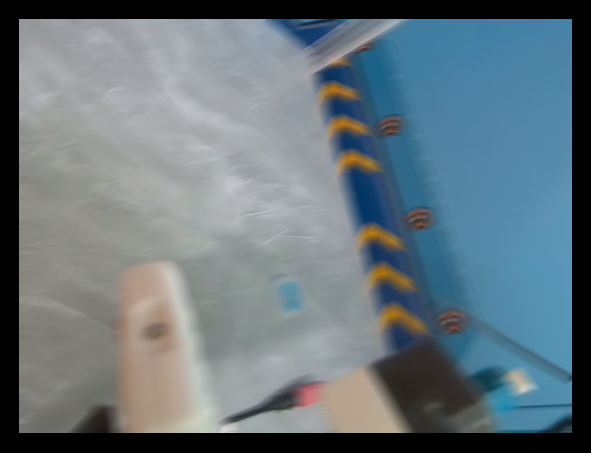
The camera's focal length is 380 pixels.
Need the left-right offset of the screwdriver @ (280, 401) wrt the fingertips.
right: 21 mm
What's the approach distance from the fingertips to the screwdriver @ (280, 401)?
229 mm
